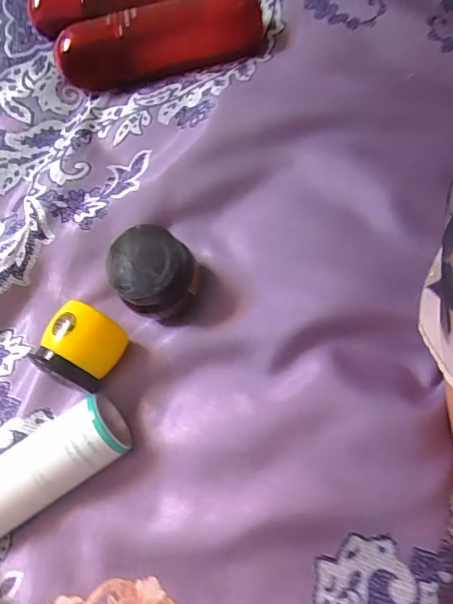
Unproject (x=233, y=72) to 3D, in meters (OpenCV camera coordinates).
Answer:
(0.005, -0.186, 0.341)

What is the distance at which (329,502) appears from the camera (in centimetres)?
23.0

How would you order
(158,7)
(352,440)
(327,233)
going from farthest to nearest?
(158,7) → (327,233) → (352,440)

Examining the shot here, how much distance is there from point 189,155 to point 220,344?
0.14 m

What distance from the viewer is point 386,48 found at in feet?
1.09

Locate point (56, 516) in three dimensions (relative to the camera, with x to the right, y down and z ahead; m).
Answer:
(-0.100, 0.126, 0.247)

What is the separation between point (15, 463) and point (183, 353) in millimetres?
113

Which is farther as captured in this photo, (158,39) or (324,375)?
(158,39)

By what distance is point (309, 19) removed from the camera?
35.6 centimetres

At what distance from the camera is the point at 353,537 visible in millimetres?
231

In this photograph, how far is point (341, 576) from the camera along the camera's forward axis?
226mm

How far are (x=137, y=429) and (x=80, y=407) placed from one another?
37 mm

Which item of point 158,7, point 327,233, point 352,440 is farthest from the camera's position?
point 158,7

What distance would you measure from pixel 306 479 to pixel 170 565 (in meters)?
0.09

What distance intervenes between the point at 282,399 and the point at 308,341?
4.0cm

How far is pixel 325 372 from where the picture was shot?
25.5 cm

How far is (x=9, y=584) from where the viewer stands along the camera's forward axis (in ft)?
0.78

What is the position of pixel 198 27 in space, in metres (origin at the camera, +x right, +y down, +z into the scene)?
(-0.021, -0.202, 0.308)

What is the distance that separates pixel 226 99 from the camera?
1.048ft

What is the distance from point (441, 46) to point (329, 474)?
332mm

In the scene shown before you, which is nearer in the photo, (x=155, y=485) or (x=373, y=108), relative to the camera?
(x=155, y=485)

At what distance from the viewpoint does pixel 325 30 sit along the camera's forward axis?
0.35 metres

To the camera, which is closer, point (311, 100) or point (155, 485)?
point (155, 485)
